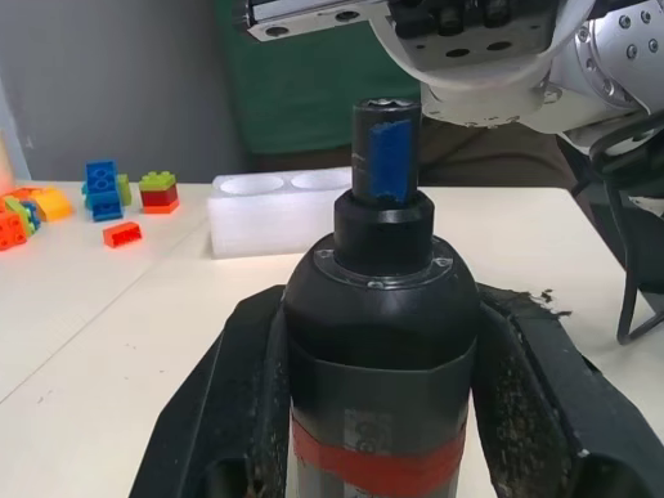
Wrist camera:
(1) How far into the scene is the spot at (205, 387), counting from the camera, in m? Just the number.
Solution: 0.07
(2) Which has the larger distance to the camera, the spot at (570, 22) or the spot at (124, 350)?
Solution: spot at (124, 350)
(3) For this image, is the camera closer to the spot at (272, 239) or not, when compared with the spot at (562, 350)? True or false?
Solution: False
